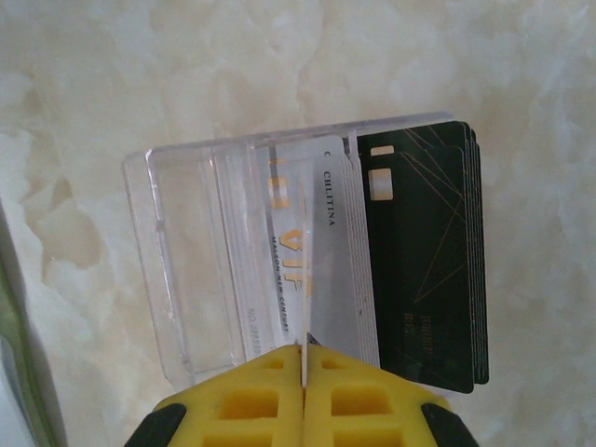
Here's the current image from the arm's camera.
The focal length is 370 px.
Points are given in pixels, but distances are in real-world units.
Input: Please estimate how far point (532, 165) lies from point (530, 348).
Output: 109 mm.
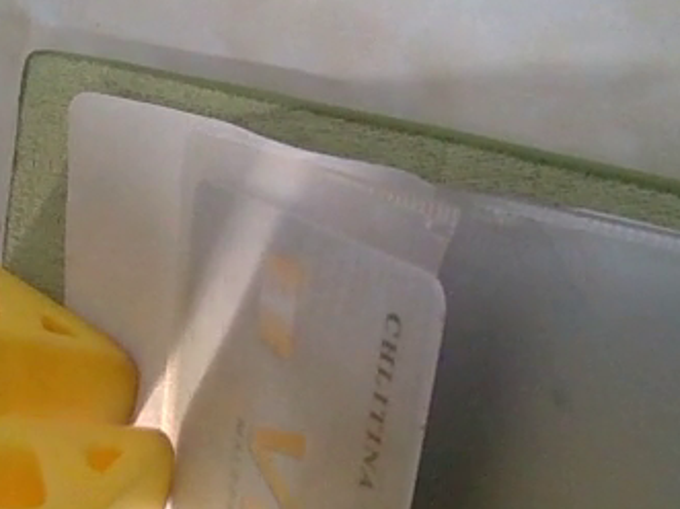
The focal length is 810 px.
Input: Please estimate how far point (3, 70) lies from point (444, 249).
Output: 92 mm.
